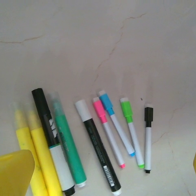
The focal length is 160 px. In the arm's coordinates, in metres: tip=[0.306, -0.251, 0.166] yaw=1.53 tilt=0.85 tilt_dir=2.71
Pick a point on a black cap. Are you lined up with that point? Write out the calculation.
Black cap: pixel (148, 112)
Where the gripper would land if lowered vertically: (73, 153)
Offset right in the picture ~ 0.124 m
Offset up in the picture ~ 0.066 m
Picture right, in the arm's axes = (cos(yaw), sin(yaw)) = (cos(1.53), sin(1.53)) = (0.041, 0.999)
Picture up, in the arm's axes = (-sin(yaw), cos(yaw)) = (-0.999, 0.041)
Move = offset right * picture right + offset up * picture up = 0.124 * (0.041, 0.999) + 0.066 * (-0.999, 0.041) = (-0.061, 0.127) m
Target = tip + move = (0.306, -0.251) + (-0.061, 0.127) = (0.245, -0.124) m
Distance to move = sqrt((-0.061)**2 + 0.127**2) = 0.141 m
Lined up (within 0.02 m)? 0.141 >= 0.02, so no
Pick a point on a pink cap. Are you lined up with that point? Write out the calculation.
Pink cap: pixel (99, 107)
Where the gripper would land if lowered vertically: (73, 153)
Offset right in the picture ~ 0.035 m
Offset up in the picture ~ 0.067 m
Picture right, in the arm's axes = (cos(yaw), sin(yaw)) = (cos(1.53), sin(1.53)) = (0.041, 0.999)
Picture up, in the arm's axes = (-sin(yaw), cos(yaw)) = (-0.999, 0.041)
Move = offset right * picture right + offset up * picture up = 0.035 * (0.041, 0.999) + 0.067 * (-0.999, 0.041) = (-0.065, 0.038) m
Target = tip + move = (0.306, -0.251) + (-0.065, 0.038) = (0.241, -0.213) m
Distance to move = sqrt((-0.065)**2 + 0.038**2) = 0.075 m
Lined up (within 0.02 m)? 0.075 >= 0.02, so no
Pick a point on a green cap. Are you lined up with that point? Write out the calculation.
Green cap: pixel (125, 107)
Where the gripper would land if lowered vertically: (73, 153)
Offset right in the picture ~ 0.081 m
Offset up in the picture ~ 0.071 m
Picture right, in the arm's axes = (cos(yaw), sin(yaw)) = (cos(1.53), sin(1.53)) = (0.041, 0.999)
Picture up, in the arm's axes = (-sin(yaw), cos(yaw)) = (-0.999, 0.041)
Move = offset right * picture right + offset up * picture up = 0.081 * (0.041, 0.999) + 0.071 * (-0.999, 0.041) = (-0.068, 0.084) m
Target = tip + move = (0.306, -0.251) + (-0.068, 0.084) = (0.238, -0.167) m
Distance to move = sqrt((-0.068)**2 + 0.084**2) = 0.108 m
Lined up (within 0.02 m)? 0.108 >= 0.02, so no
